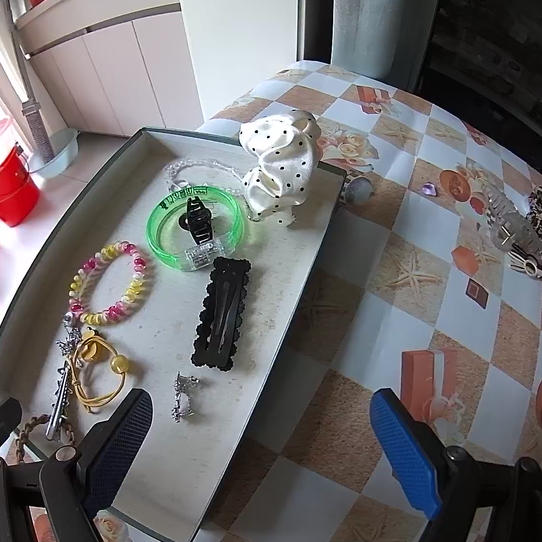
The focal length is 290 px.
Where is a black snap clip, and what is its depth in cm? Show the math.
Pixel: (220, 322)
Edges: (203, 309), (242, 317)
Apparent span = √((242 - 203)² + (317 - 309)²) = 40 px
Actual span ≈ 2.7 cm
Depth = focal length × actual span / apparent span = 290 × 2.7 / 40 = 19.6 cm
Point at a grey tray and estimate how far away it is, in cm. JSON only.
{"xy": [275, 293], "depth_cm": 21.1}
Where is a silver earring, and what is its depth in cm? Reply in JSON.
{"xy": [183, 398], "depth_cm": 18.6}
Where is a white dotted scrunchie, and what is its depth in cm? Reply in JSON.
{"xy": [282, 164], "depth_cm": 17.3}
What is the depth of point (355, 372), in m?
0.192
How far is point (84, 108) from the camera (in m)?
0.925
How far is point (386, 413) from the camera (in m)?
0.091
